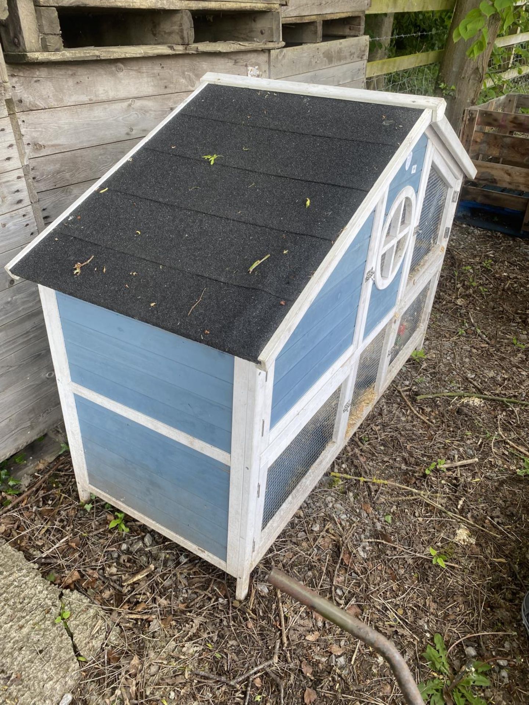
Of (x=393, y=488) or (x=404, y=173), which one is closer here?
(x=404, y=173)

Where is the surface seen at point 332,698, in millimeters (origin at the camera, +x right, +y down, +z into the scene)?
(270, 1379, 2076)

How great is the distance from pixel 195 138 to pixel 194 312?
3.51 feet

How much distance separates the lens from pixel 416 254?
3176mm

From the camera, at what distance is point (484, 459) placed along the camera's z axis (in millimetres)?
3262

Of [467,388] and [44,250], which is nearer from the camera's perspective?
[44,250]

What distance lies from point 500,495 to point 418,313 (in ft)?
4.52

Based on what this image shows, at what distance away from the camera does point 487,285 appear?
5047mm

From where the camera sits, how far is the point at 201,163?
86.0 inches

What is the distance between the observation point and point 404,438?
3383mm

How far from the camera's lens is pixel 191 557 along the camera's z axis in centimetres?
254

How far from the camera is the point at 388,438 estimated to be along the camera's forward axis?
11.1 ft

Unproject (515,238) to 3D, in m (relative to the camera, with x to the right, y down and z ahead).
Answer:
(2.84, -1.29, 5.89)

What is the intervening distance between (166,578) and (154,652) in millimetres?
334

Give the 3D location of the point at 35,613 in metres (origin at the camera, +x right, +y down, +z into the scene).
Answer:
(-1.00, 1.14, 2.27)

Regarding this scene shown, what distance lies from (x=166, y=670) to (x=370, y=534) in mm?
1197

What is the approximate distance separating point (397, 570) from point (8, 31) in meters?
2.95

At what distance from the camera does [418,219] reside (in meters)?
2.83

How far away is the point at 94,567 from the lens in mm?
2477

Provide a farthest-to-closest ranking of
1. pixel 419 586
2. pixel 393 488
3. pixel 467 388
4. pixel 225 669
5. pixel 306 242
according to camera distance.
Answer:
pixel 467 388 → pixel 393 488 → pixel 419 586 → pixel 225 669 → pixel 306 242

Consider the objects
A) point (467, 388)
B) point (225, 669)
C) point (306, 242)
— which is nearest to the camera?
point (306, 242)

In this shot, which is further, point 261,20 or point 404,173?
point 261,20

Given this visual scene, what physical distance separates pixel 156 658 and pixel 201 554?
44 cm
